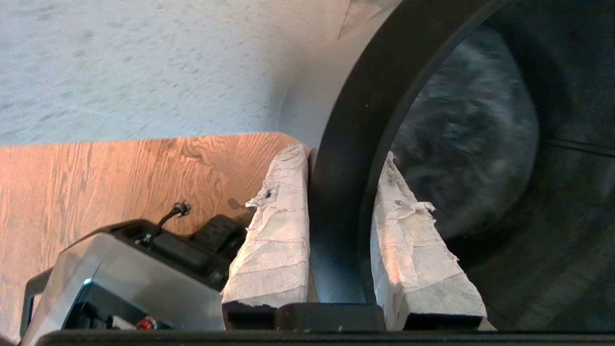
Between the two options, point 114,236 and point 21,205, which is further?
point 21,205

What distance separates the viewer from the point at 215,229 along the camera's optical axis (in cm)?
61.2

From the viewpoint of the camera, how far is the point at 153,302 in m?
0.483

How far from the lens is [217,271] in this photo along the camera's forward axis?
49.9cm

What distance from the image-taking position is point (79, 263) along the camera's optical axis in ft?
1.654

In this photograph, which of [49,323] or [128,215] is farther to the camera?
[128,215]

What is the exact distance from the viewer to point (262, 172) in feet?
2.207

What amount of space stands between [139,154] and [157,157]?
54 millimetres

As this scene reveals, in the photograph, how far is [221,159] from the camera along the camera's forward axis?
0.694m

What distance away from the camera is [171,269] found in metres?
0.469

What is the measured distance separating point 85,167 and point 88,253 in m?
0.408

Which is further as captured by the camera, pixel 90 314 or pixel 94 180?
pixel 94 180

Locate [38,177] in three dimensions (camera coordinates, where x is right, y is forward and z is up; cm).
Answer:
(-74.8, 85.2, -0.4)

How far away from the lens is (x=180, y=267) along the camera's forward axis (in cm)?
47.3

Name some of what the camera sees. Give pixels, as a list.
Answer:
- trash bag [461, 129]

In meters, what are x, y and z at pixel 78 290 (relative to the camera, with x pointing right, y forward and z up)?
(-0.386, 0.518, -0.193)

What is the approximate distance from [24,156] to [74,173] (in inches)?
7.19

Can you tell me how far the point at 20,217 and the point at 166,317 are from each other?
74.7 centimetres
